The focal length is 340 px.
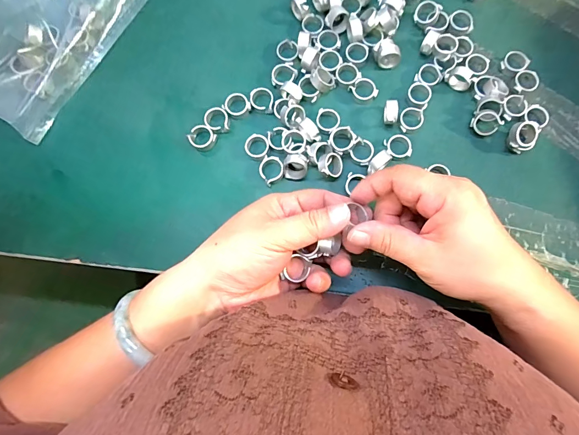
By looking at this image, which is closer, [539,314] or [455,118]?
[539,314]

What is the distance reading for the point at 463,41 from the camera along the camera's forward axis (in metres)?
0.30

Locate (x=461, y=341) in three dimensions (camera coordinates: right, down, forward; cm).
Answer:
(9.1, 6.5, 17.2)

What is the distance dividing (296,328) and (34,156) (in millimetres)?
288

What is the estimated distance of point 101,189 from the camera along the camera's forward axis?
317mm

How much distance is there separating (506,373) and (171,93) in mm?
332

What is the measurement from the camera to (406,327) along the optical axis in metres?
0.20

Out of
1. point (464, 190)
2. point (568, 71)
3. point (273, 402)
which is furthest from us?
point (568, 71)

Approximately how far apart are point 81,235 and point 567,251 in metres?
0.41

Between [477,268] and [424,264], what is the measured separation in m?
0.03

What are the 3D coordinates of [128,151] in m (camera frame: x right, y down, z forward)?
(-0.141, -0.058, 0.323)

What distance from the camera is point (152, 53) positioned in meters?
0.34

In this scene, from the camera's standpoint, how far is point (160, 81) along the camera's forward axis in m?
0.33

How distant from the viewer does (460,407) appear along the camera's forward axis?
0.14 meters

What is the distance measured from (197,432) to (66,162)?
282 millimetres

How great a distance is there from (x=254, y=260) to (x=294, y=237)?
28 mm

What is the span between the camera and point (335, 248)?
0.828 ft

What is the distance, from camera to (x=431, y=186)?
197 millimetres

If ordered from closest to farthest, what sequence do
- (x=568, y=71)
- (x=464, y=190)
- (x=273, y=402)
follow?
(x=273, y=402) < (x=464, y=190) < (x=568, y=71)

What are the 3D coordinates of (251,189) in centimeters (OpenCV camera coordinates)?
(-3.1, -2.5, 30.5)

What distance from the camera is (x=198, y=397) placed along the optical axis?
148 mm

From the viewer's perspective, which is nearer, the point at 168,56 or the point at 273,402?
the point at 273,402

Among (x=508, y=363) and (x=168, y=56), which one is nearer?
(x=508, y=363)
